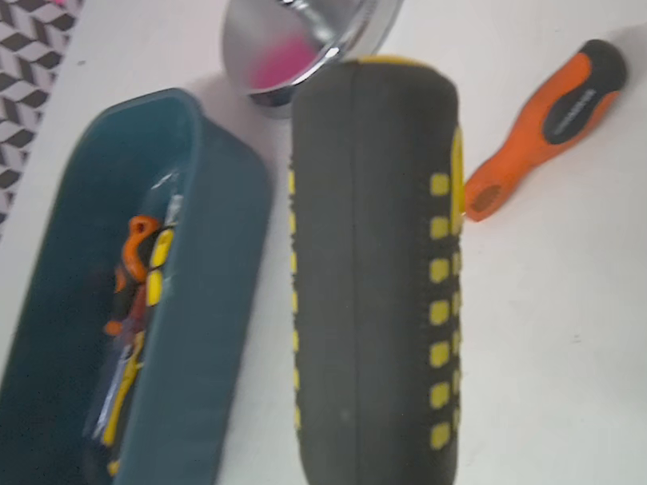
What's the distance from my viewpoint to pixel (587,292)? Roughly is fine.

19 cm

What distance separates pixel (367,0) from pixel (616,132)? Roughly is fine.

15 cm

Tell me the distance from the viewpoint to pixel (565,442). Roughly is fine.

19 cm

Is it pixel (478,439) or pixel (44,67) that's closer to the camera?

pixel (478,439)

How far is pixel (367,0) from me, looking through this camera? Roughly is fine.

29 cm

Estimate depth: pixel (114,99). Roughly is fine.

49 cm

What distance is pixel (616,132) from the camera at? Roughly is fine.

20 cm

